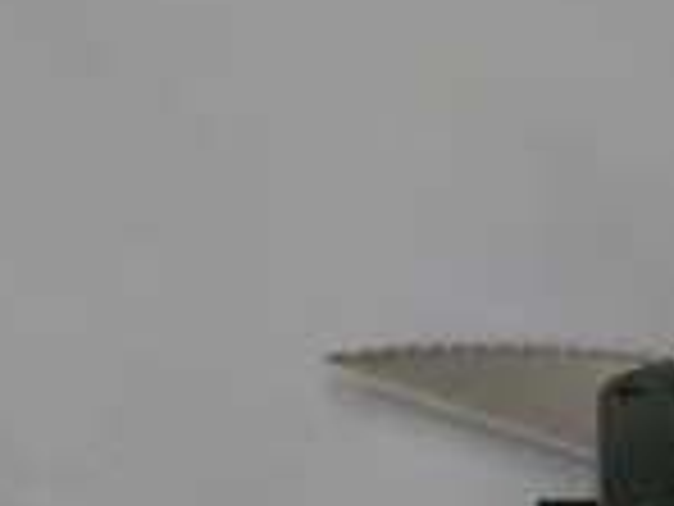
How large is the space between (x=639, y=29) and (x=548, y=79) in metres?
0.016

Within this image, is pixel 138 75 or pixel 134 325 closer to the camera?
pixel 134 325

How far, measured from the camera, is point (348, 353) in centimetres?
14.0

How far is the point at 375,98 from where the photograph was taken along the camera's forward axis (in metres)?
0.164

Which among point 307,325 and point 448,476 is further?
point 307,325

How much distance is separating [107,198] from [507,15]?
0.233ft

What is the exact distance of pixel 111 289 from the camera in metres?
0.163

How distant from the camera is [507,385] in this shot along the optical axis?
0.122 meters

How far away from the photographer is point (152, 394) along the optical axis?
150mm

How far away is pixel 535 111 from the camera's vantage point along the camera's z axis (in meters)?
0.151

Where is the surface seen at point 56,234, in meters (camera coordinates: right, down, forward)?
(-0.043, -0.002, 0.174)

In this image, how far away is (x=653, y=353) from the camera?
0.122 meters

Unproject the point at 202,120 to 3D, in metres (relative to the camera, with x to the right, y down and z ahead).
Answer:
(-0.021, -0.021, 0.176)

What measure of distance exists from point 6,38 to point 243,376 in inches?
3.70

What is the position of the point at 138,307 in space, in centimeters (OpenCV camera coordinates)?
(-2.8, 0.9, 15.9)

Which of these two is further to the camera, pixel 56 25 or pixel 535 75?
pixel 56 25

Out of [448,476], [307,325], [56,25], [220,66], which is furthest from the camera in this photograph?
[56,25]

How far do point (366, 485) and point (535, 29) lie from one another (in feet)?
0.255

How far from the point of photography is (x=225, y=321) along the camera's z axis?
152 mm

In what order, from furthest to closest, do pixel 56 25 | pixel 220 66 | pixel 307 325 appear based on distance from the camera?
pixel 56 25 → pixel 220 66 → pixel 307 325

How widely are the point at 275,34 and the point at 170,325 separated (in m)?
0.056

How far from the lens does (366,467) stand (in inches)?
5.12

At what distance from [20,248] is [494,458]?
0.091 meters
